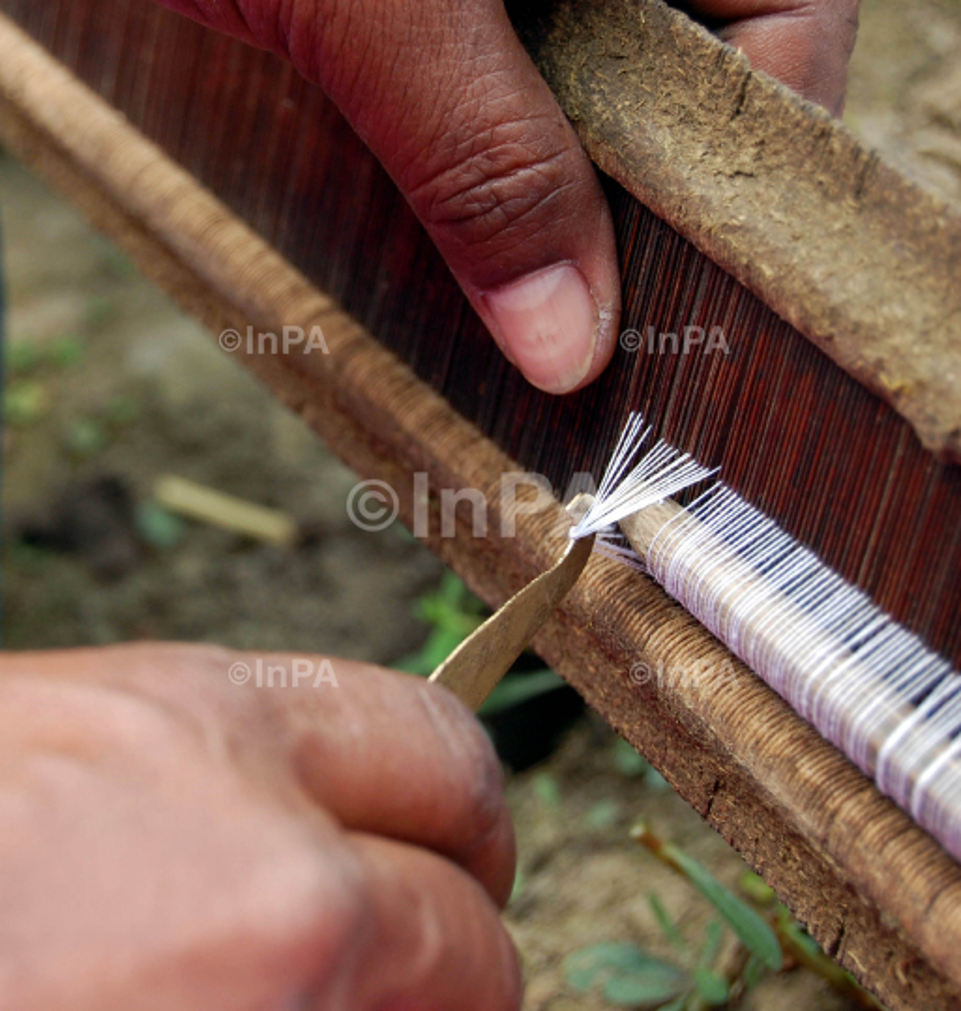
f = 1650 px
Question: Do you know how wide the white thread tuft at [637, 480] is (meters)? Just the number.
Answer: 0.009

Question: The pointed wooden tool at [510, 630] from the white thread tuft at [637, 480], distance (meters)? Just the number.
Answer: 0.033

